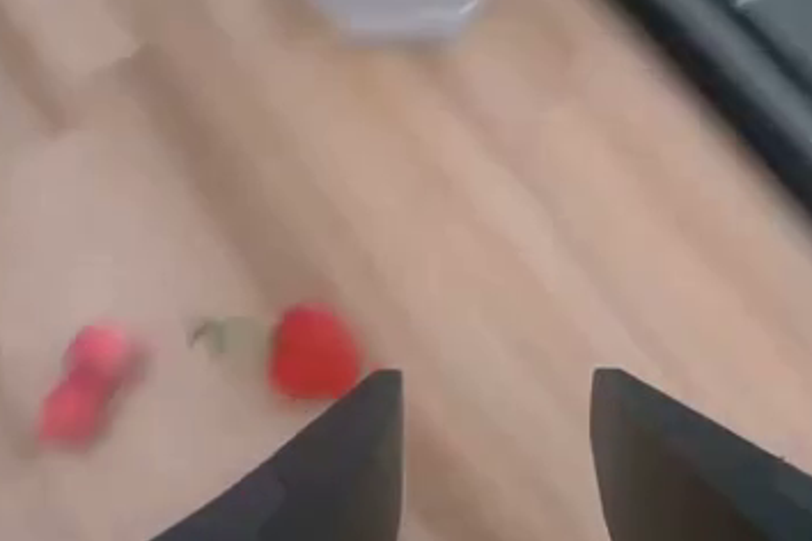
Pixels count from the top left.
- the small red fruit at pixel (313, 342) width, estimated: 0.037 metres
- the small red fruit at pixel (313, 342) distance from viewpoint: 0.315 metres
